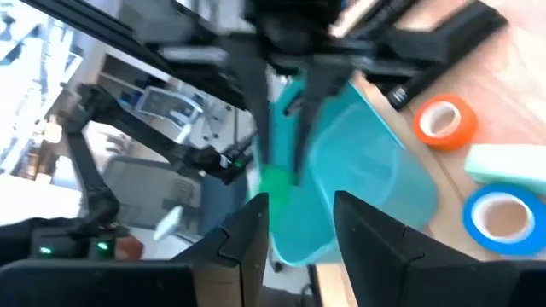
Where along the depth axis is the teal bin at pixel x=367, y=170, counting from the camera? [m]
0.41
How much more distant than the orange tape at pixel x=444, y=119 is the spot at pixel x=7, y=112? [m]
3.20
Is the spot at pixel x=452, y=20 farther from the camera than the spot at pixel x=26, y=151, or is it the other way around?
spot at pixel x=26, y=151
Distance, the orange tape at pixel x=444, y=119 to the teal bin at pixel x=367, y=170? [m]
0.12
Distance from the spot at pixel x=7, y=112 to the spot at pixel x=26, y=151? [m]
0.53
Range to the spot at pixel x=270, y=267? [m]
1.69
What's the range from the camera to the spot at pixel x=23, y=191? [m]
3.43
